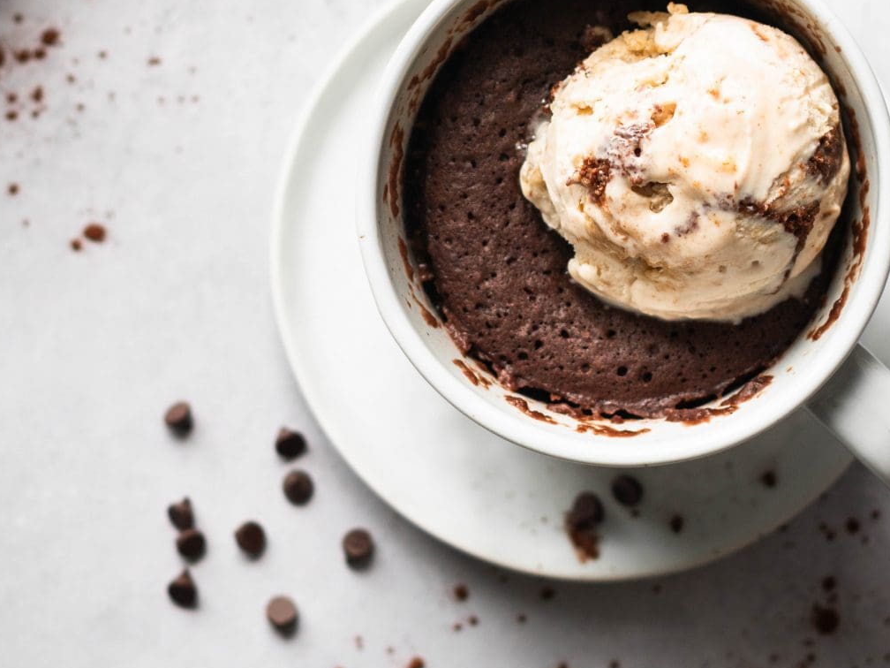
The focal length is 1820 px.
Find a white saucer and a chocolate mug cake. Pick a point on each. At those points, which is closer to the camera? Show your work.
White saucer: pixel (463, 451), depth ≈ 39.1 cm
Chocolate mug cake: pixel (627, 193), depth ≈ 33.3 cm
Depths: 33.3 < 39.1
Answer: chocolate mug cake
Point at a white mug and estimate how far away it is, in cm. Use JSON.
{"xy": [804, 360], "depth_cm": 33.1}
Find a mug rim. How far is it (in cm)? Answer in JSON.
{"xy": [732, 417], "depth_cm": 32.6}
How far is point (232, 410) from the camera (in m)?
0.417
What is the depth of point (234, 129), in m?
0.418
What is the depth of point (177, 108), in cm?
41.9
